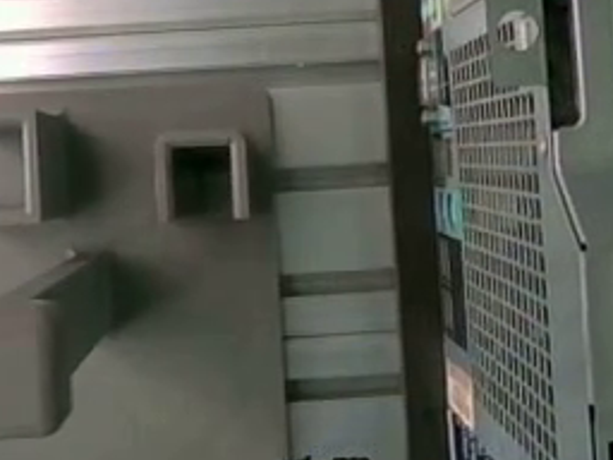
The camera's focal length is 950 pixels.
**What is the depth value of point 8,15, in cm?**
35.2 cm.

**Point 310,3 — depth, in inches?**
14.1 in.

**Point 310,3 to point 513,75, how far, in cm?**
16.4 cm.

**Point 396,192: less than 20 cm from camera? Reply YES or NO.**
NO.

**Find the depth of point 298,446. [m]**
0.371 m.

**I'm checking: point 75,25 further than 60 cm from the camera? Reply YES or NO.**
NO.

